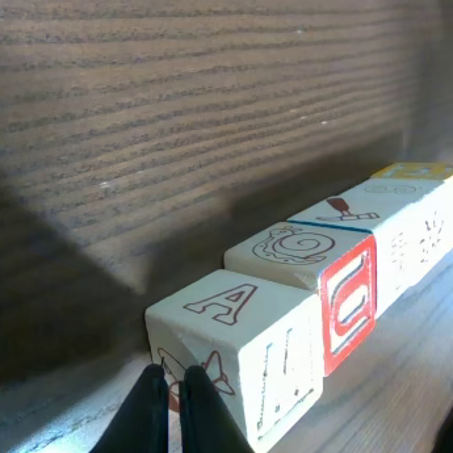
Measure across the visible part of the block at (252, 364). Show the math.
Physical span ≈ 4.4 cm
Edge pixels: (150, 339), (321, 382)
Span in pixels = √((321 − 150)² + (382 − 339)²) = 176 px
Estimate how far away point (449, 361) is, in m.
0.313
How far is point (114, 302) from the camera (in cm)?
9.9
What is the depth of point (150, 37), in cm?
9.6
